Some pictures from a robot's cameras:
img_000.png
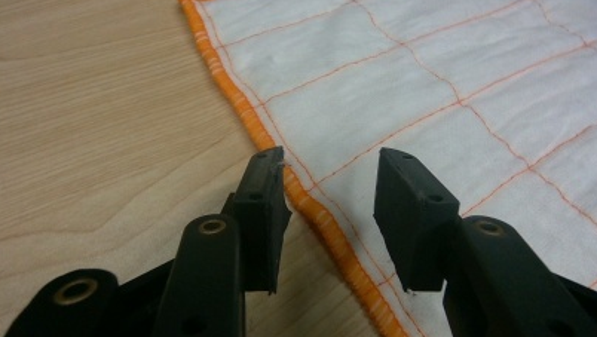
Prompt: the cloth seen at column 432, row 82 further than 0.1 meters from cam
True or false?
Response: true

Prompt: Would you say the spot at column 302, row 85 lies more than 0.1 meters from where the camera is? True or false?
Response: true

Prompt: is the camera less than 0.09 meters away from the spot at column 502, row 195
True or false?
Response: false

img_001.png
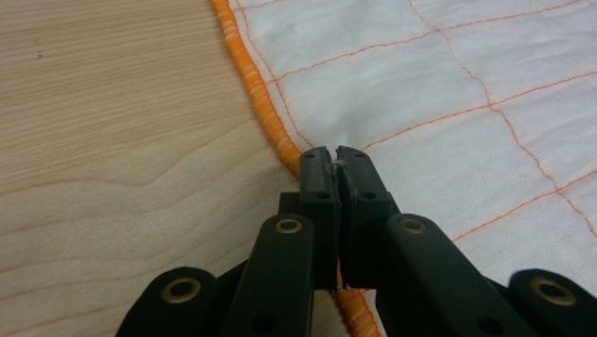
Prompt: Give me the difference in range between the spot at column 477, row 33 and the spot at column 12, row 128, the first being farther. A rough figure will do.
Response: 0.04 meters

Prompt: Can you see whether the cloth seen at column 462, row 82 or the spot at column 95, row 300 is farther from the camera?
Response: the cloth seen at column 462, row 82

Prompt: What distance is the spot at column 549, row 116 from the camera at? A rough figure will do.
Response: 0.14 meters

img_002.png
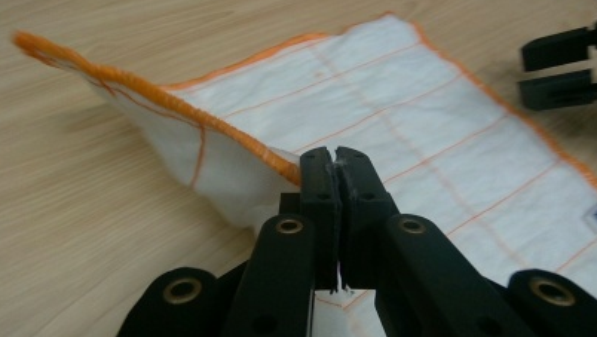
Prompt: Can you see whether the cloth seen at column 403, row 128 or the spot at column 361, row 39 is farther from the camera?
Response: the spot at column 361, row 39

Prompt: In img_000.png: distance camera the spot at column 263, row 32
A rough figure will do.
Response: 0.18 meters

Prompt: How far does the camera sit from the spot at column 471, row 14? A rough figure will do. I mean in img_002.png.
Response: 0.31 meters

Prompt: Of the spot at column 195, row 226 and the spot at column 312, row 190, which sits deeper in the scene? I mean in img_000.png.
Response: the spot at column 312, row 190

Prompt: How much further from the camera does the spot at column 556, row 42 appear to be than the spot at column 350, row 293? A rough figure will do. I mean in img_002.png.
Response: 0.07 meters

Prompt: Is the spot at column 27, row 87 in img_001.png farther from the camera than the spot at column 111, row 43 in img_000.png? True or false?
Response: false

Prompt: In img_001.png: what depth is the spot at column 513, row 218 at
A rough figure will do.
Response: 0.12 meters

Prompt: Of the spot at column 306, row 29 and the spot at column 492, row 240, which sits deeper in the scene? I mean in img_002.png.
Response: the spot at column 306, row 29

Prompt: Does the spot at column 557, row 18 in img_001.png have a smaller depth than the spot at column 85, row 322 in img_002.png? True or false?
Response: false

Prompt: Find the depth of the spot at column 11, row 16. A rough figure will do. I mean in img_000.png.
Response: 0.17 meters

